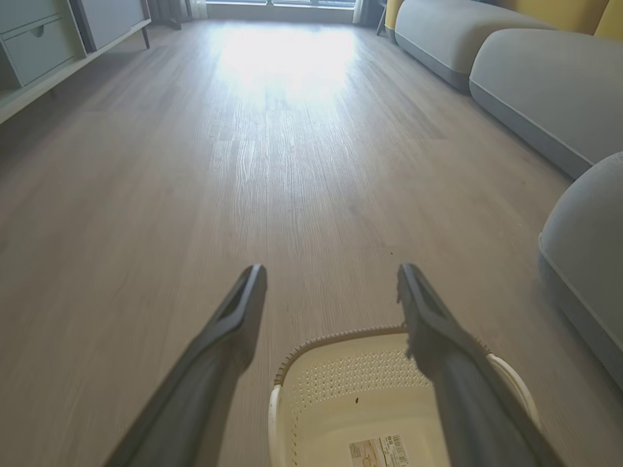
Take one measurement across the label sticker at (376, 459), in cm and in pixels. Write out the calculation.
Actual size ~ 7.8 cm
Edge pixels: (352, 465), (405, 454)
Size in pixels = sqrt((405 - 352)**2 + (465 - 454)**2) = 54 px
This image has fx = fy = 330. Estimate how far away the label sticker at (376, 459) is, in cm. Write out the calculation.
Distance = focal length * actual size / size in pixels = 330 * 7.8 / 54 = 47.7 cm
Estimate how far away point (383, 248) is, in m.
0.824
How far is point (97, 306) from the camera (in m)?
0.654
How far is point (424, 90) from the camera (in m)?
1.802
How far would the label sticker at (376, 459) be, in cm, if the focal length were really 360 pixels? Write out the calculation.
Distance = focal length * actual size / size in pixels = 360 * 7.8 / 54 = 52.0 cm
